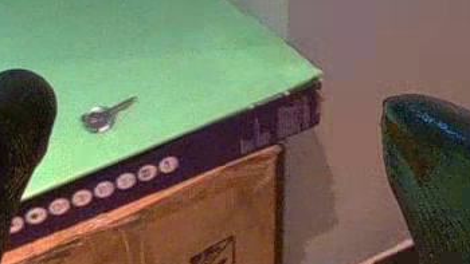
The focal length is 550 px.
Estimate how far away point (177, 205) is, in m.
0.45
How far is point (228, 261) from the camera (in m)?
0.52
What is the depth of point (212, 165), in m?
0.45
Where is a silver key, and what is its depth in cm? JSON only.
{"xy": [100, 118], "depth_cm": 45.4}
